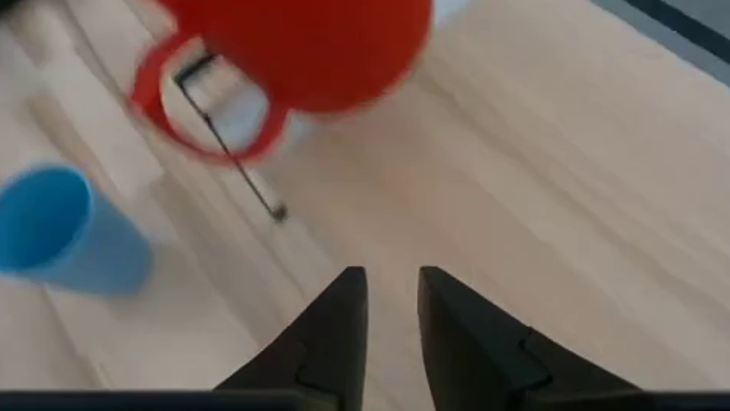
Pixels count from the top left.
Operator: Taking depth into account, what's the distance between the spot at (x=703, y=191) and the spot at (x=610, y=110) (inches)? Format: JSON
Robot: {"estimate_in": 2.2}
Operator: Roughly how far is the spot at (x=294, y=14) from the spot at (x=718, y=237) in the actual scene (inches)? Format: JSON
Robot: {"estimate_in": 7.8}
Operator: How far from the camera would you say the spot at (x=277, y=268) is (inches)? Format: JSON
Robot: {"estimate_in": 15.4}
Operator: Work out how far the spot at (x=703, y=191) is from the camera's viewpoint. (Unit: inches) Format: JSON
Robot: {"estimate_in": 9.0}
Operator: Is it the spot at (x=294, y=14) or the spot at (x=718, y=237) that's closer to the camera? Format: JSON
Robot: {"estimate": "spot at (x=294, y=14)"}
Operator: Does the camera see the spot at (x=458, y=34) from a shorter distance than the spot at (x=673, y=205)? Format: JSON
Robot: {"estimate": false}
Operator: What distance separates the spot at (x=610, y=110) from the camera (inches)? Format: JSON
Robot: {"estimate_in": 9.8}
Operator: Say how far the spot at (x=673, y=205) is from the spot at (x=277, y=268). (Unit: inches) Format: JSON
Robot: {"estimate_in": 10.6}
